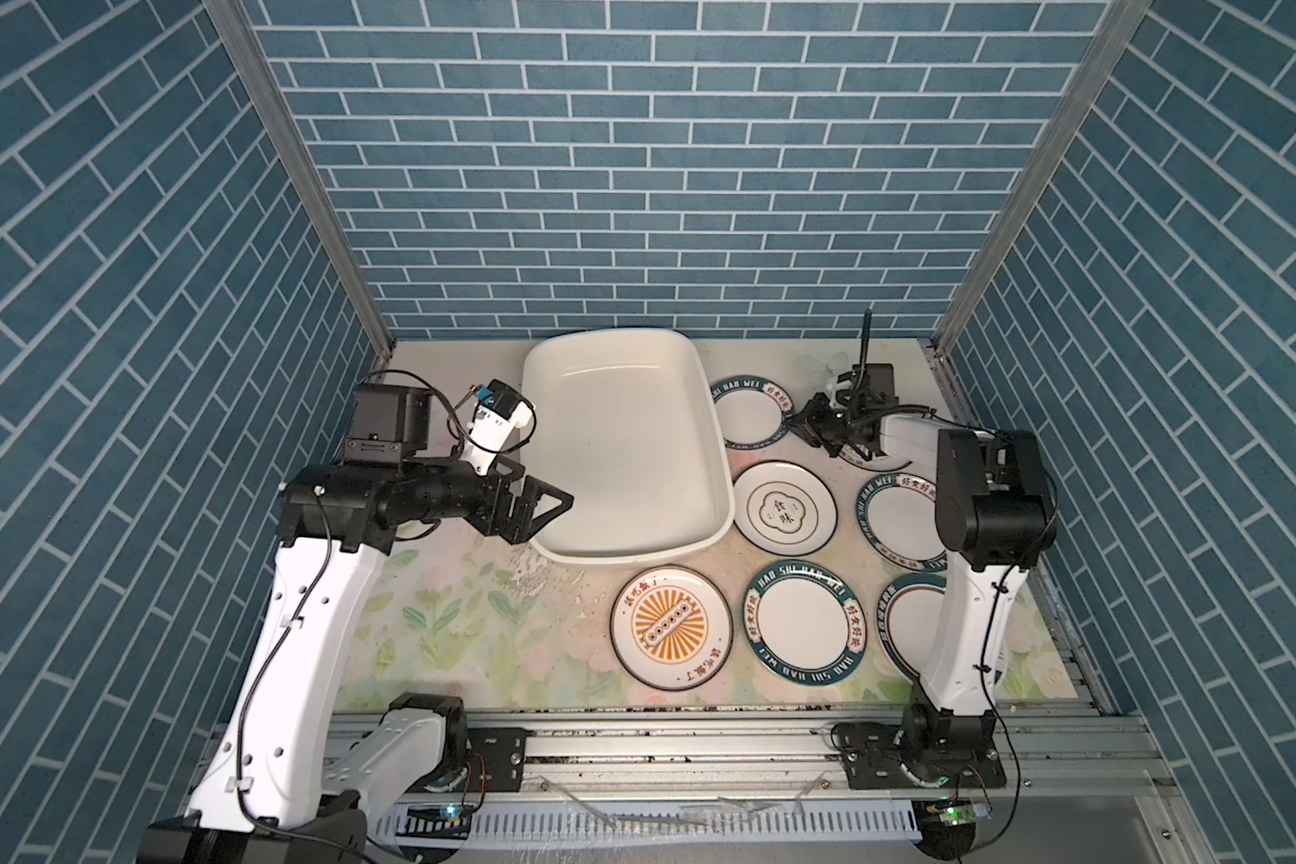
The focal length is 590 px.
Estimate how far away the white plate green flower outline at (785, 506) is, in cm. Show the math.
Edge pixels: (785, 457), (785, 556)
Physical size ≈ 17.3 cm
Size in the image = 556 - 457 = 99 px
Depth = focal length × physical size / size in the image = 590 × 17.3 / 99 = 103.1 cm
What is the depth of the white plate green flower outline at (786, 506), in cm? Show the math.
Edge pixels: (732, 506), (839, 506)
Physical size ≈ 17.8 cm
Size in the image = 839 - 732 = 107 px
Depth = focal length × physical size / size in the image = 590 × 17.8 / 107 = 98.1 cm
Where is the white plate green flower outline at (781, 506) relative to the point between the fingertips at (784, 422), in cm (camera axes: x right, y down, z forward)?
-2.4, 13.8, -8.3
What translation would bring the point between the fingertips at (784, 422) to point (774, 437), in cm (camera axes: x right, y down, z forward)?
-2.4, 2.6, -2.2
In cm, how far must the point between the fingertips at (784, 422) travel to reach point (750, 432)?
6.3
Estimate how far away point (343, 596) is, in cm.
42.4
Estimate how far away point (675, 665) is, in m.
0.82
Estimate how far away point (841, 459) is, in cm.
103.3
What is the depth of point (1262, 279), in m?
0.63
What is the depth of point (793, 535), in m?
0.95
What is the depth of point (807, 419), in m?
0.96
